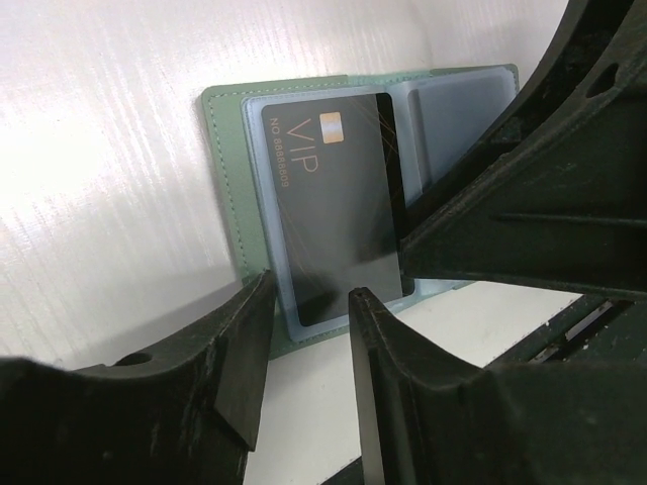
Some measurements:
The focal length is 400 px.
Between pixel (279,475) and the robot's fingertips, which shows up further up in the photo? The robot's fingertips.
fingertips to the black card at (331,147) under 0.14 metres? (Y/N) Y.
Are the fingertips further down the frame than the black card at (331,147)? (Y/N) Y.
